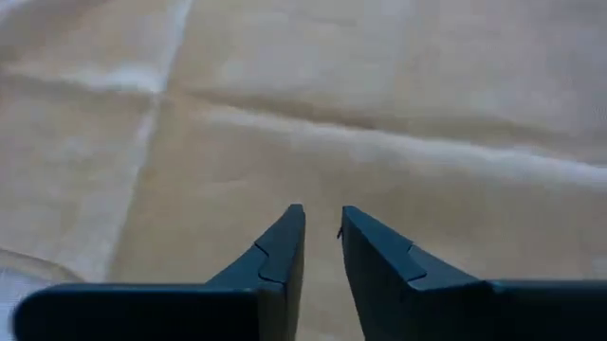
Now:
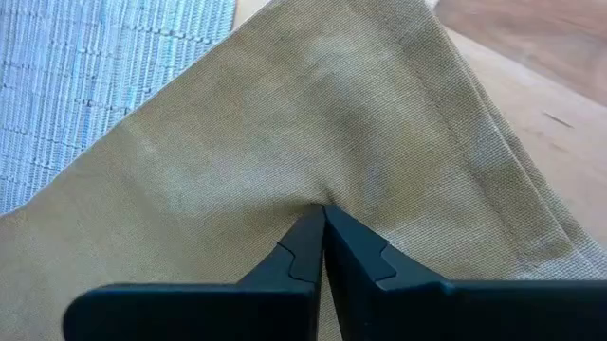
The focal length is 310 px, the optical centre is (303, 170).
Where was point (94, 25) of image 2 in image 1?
out of view
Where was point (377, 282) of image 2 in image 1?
on the gripper
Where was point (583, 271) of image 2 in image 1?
out of view
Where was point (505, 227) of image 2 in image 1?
out of view
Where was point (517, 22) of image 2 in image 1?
out of view
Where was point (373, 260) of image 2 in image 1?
on the gripper
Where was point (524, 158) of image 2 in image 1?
out of view
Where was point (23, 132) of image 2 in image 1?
out of view
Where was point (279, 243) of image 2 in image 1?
on the gripper
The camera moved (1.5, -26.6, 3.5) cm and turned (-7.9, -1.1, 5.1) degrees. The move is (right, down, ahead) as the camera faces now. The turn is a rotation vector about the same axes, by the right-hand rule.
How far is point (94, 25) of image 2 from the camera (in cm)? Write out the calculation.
Same point in image 1: out of view, so can't triangulate
Depth ≈ 12.9 cm
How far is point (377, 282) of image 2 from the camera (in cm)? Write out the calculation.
Same point in image 1: it moves with the camera, so can't triangulate
Depth ≈ 5.8 cm
